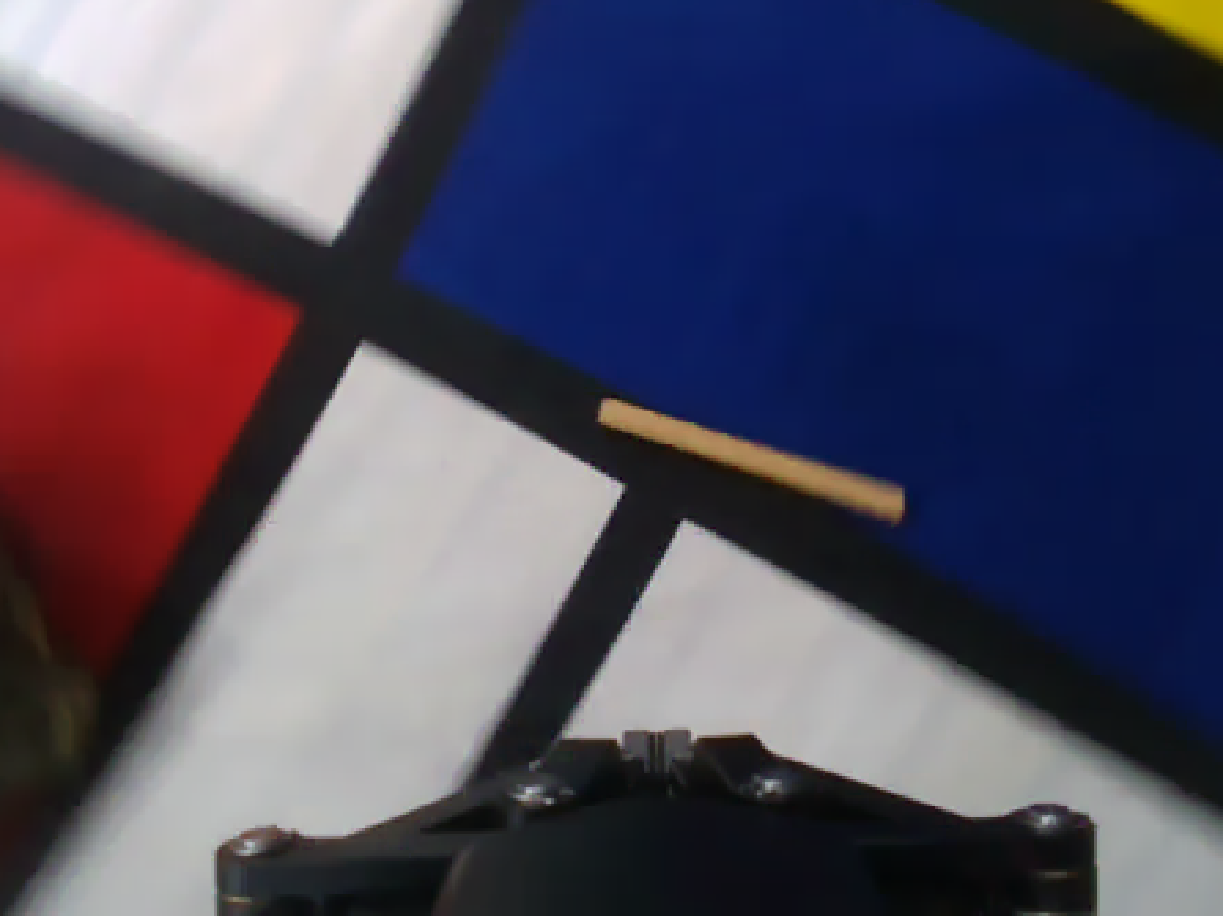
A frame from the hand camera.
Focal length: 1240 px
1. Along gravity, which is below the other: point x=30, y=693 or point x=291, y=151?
Point x=291, y=151
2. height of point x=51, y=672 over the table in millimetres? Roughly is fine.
About 29 millimeters
